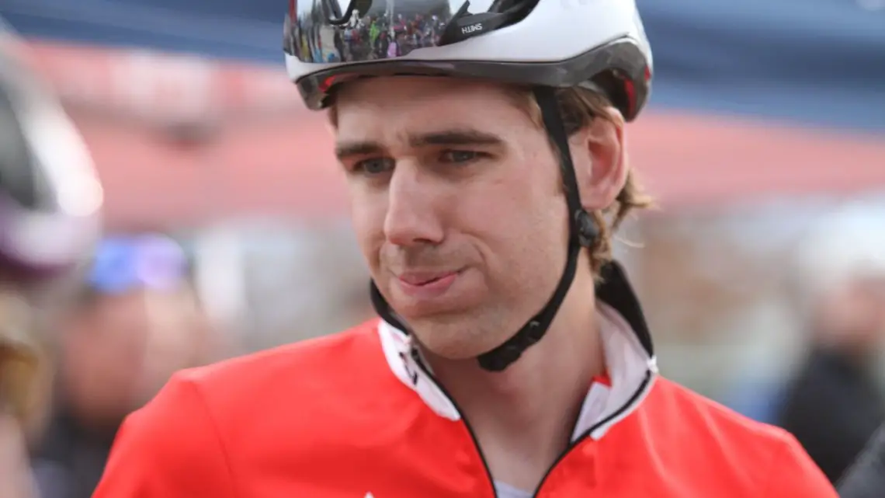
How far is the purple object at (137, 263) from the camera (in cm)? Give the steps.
Edge pixels: (87, 275), (189, 266)
Actual size ≈ 33.0 cm
Size in pixels = √((189 − 87)² + (275 − 266)²) = 102 px
Focal length ≈ 2250 px
Distance = focal length × actual size / size in pixels = 2250 × 33.0 / 102 = 727.9 cm
